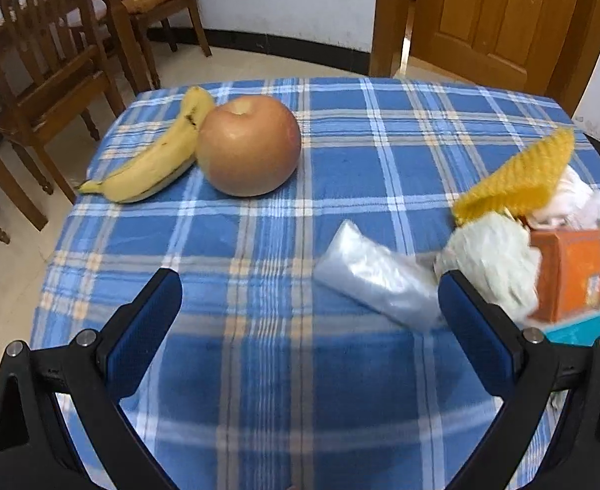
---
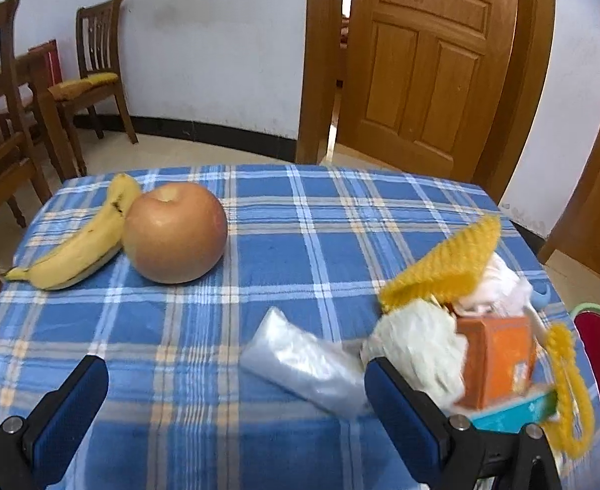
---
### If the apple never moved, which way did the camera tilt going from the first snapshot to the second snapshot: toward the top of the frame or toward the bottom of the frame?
Toward the top of the frame

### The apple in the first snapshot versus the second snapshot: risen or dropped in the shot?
Risen

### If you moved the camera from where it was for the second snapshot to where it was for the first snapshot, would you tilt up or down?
Down

